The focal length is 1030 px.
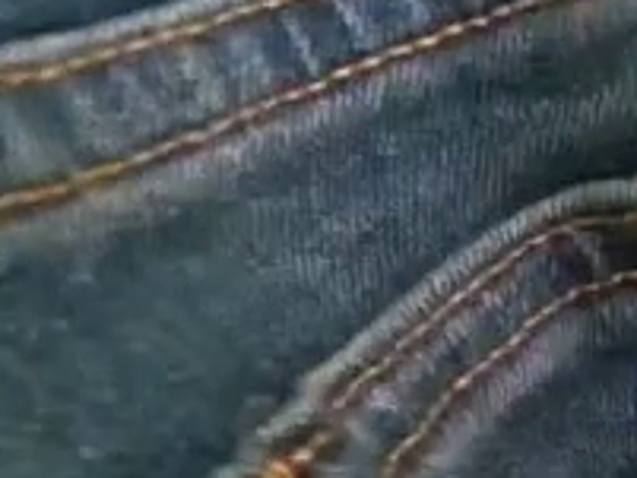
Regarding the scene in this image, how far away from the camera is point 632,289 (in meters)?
0.12

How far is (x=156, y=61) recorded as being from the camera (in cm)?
11.9

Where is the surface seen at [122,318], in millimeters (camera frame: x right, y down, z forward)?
(-20, 9, 120)

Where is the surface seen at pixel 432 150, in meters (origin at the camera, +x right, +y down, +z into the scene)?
(0.013, -0.010, 0.119)

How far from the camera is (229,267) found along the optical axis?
119 mm

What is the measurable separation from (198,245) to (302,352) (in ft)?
0.05

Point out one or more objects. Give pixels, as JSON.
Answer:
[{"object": "dark charcoal jeans", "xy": [575, 163]}]

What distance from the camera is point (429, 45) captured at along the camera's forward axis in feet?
0.39

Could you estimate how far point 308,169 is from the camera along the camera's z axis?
119 mm

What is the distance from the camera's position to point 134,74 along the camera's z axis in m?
0.12

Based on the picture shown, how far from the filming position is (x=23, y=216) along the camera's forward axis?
12.2 cm

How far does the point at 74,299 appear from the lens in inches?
4.76
